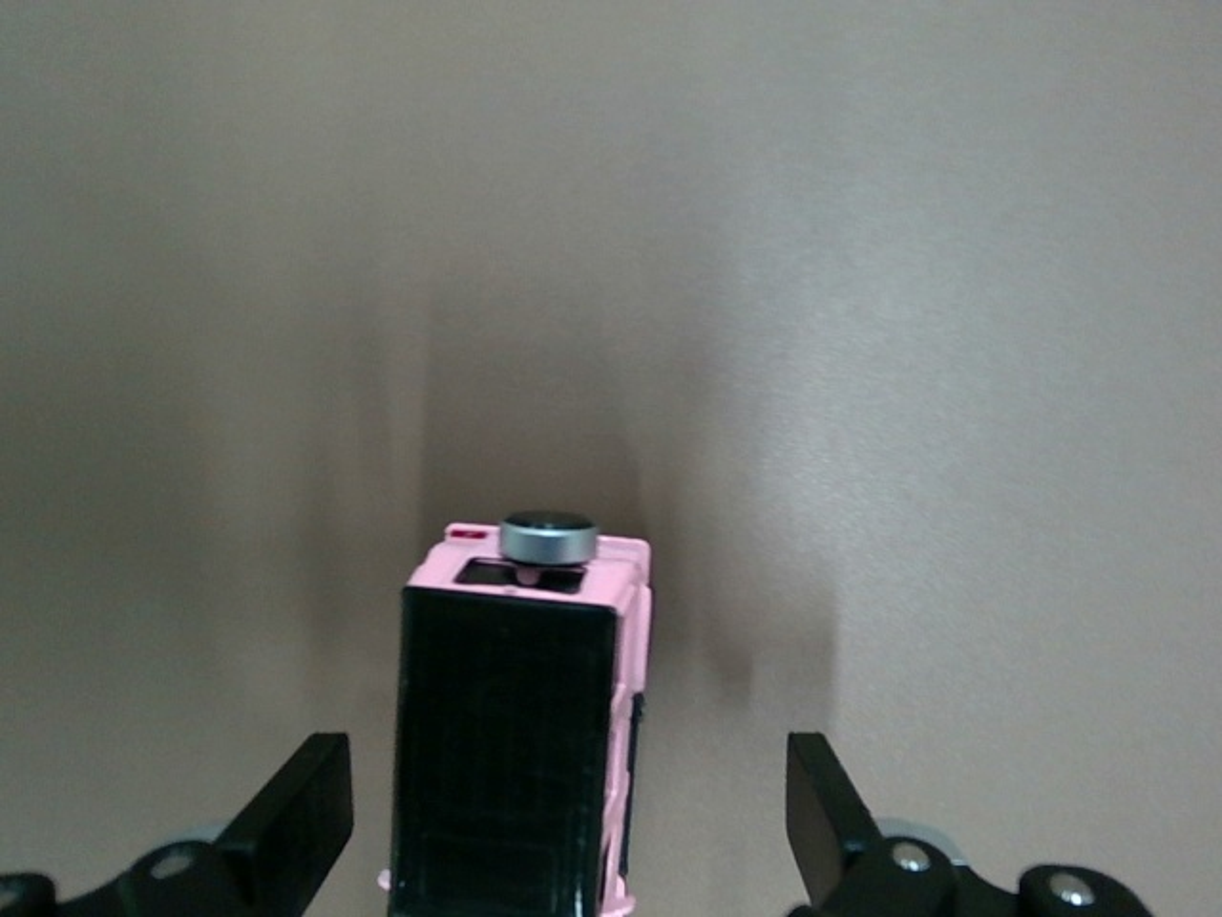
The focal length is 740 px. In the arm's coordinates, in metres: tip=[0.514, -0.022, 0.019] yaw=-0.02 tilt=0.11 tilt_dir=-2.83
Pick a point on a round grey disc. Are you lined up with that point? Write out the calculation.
Round grey disc: pixel (547, 539)
Spot straight below the gripper: (570, 746)
Offset right in the image ≈ -0.001 m
Offset up in the image ≈ 0.050 m
Image right, in the arm's axes = (cos(yaw), sin(yaw)) = (cos(-0.02), sin(-0.02)) = (1.000, -0.020)
Image up, in the arm's axes = (-sin(yaw), cos(yaw)) = (0.020, 1.000)
Move = offset right × image right + offset up × image up = -0.001 × (1.000, -0.020) + 0.050 × (0.020, 1.000) = (0.000, 0.050) m
Target = tip + move = (0.514, -0.022) + (0.000, 0.050) = (0.514, 0.028) m
Length of the move = √(0.000² + 0.050²) = 0.050 m
Lined up (within 0.02 m)? 0.050 ≥ 0.02, so no
